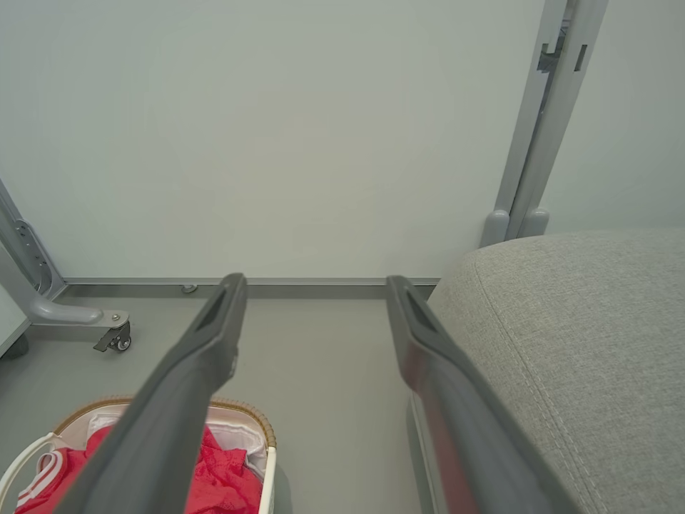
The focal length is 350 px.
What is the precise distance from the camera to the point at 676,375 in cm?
24.0

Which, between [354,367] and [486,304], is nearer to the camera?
[486,304]

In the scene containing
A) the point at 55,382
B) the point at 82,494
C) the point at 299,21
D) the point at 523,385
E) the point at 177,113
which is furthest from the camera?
the point at 55,382

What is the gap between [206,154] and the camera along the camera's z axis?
589 mm

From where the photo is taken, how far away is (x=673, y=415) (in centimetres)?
22.1

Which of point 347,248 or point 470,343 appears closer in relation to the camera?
point 470,343

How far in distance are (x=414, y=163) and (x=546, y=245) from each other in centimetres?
28.2

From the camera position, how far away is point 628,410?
23.1 cm

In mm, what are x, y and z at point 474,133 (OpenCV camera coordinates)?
(209, -198, 580)

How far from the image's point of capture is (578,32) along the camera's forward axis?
50.3cm

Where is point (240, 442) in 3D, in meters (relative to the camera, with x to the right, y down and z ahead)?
(-0.132, 0.241, 0.439)

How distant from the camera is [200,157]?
592mm

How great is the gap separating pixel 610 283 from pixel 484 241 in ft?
1.248

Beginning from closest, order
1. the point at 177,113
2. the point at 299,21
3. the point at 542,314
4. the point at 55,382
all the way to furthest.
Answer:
the point at 542,314 → the point at 299,21 → the point at 177,113 → the point at 55,382

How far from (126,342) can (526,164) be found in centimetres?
82.7

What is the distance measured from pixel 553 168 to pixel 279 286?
0.596m

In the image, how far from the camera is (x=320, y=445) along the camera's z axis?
0.543 meters

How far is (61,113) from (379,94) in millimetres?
538

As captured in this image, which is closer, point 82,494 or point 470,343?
point 82,494

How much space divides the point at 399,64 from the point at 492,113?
0.165 m

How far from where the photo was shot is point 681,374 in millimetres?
239

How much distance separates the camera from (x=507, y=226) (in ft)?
2.207

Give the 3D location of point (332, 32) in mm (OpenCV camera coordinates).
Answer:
(-13, -319, 491)
